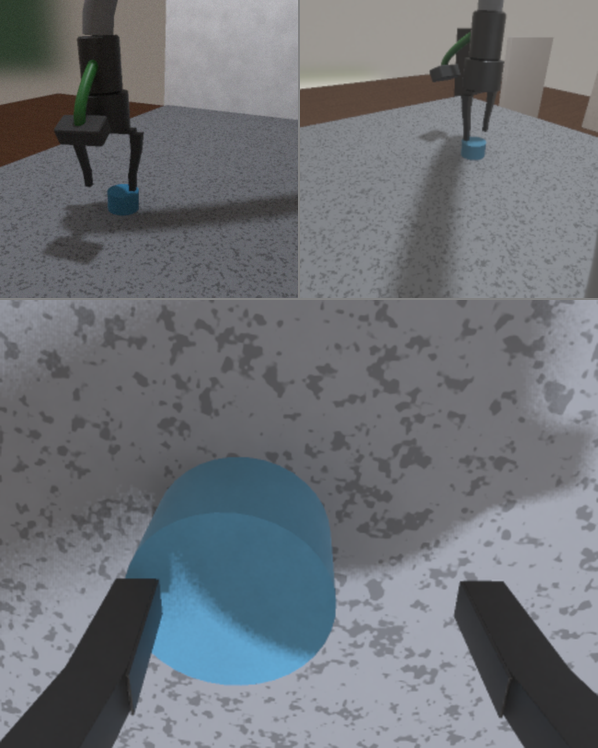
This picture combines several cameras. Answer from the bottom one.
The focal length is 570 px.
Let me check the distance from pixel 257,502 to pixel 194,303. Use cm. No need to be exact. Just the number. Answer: 5
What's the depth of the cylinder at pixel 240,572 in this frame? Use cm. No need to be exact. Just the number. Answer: 12
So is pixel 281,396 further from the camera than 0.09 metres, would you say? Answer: Yes.
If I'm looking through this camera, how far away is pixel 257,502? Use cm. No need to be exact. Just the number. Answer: 12
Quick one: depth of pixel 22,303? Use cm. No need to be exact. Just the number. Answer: 12
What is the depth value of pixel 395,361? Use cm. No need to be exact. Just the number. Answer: 13
